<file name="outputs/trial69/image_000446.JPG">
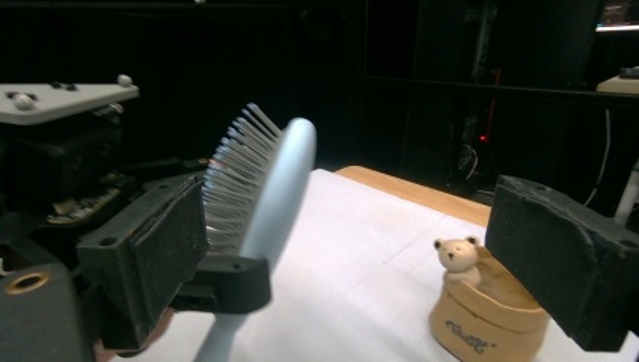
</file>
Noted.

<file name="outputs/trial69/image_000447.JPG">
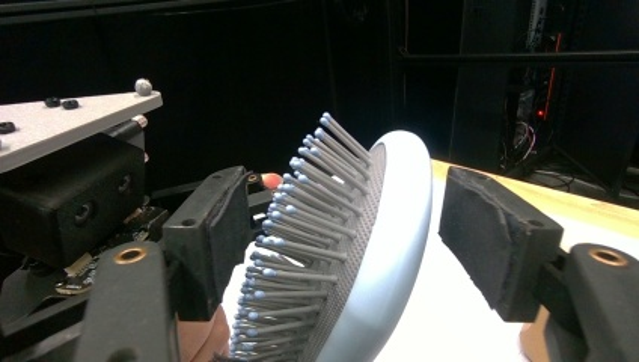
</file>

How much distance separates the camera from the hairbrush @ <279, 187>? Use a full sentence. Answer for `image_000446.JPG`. The image puts the hairbrush @ <279, 187> at a depth of 5.6 inches.
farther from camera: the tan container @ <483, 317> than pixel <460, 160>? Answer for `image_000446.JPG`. no
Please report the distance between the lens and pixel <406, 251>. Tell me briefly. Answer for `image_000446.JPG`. The image puts pixel <406, 251> at a depth of 16.1 inches.
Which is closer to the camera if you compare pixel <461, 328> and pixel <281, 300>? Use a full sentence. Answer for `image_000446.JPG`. Measured from the camera, the closer of pixel <461, 328> and pixel <281, 300> is pixel <461, 328>.
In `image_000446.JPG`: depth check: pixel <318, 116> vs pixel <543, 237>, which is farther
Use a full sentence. Measured from the camera, the farther of pixel <318, 116> and pixel <543, 237> is pixel <318, 116>.
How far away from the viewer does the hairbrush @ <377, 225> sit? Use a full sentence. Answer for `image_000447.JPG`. From where the picture was taken, the hairbrush @ <377, 225> is about 3.8 inches away.
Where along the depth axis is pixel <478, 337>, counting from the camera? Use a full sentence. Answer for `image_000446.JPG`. Relative to the camera, pixel <478, 337> sits at a depth of 9.6 inches.
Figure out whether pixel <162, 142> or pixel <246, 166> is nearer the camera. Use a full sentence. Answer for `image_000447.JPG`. Checking pixel <246, 166> against pixel <162, 142>, the one with less depth is pixel <162, 142>.
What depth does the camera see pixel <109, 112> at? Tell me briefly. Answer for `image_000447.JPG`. The depth of pixel <109, 112> is 4.8 inches.
